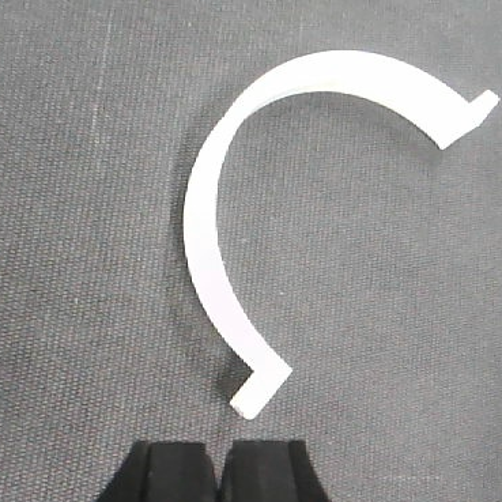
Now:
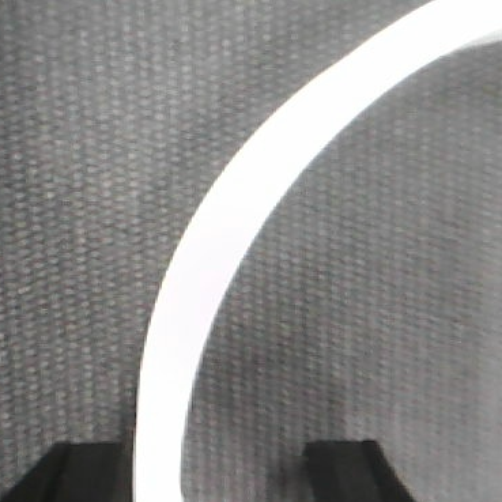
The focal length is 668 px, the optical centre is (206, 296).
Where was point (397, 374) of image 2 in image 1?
[290, 178]
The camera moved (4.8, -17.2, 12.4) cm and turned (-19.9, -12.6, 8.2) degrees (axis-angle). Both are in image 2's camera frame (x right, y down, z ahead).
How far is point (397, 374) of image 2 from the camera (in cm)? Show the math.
Match in image 1: (290, 178)
Lens distortion: small
With the camera's turn undone = (290, 178) rotated by (19.9, 12.6, -8.2) degrees = (430, -130)
Shift in y = -130 - 374 = -504 px
Pixels from centre = -130 - 296 = -426 px
Depth = (focal length × move down - pixels from centre × move ahead) / shift = (668 × (-17.2) - (-426) × 12.4) / (-504) = (-11489.6 - (-5282.4)) / (-504) = -6207.2 / (-504) = 12.3 cm
